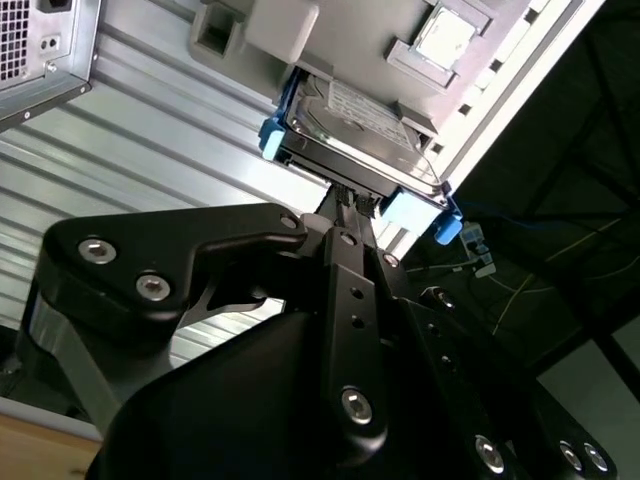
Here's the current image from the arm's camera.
Identify whichever of the flat rectangular disk near [352, 128] and the spot at [558, 335] lies farther from the camera.
=> the spot at [558, 335]
Not the pixel distance, the real one: how far is the spot at [331, 175] from the flat rectangular disk near [352, 128] in centimeters?
=> 3.9 cm
Which is more close to camera, the spot at [146, 231] or the spot at [331, 175]?
=> the spot at [146, 231]
How far are the spot at [484, 136] and the spot at [356, 139] from each other in centimeters?
=> 18.7 cm
